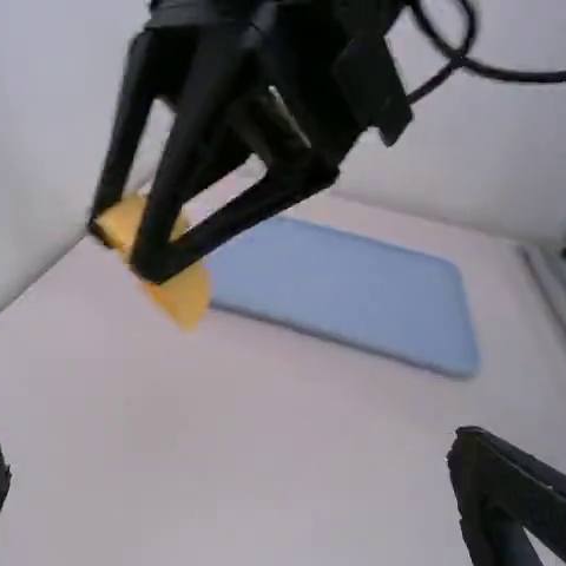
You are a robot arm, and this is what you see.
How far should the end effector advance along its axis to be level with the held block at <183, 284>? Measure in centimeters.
~9.2 cm
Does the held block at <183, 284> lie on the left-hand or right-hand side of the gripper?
left
